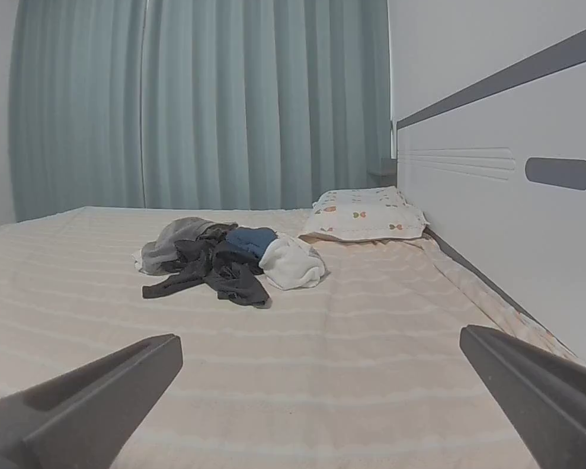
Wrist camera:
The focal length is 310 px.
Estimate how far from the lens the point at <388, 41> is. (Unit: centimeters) 162.8 centimeters
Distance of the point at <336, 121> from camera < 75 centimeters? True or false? False
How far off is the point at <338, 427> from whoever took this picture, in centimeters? 32.0 centimeters
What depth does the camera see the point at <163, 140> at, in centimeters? 196.6 centimeters
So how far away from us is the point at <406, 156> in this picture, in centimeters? 128.0 centimeters
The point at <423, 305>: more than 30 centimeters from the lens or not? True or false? True
